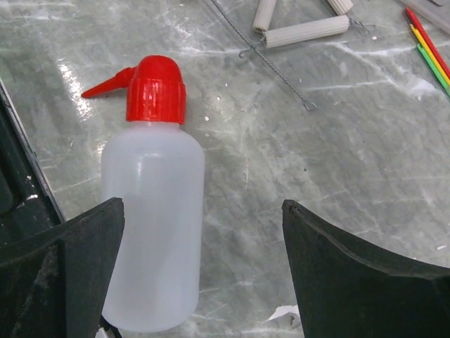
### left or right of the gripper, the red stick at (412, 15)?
Right

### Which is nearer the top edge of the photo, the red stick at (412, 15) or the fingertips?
The red stick at (412, 15)

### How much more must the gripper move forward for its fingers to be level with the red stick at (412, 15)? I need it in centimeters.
12.5 centimeters

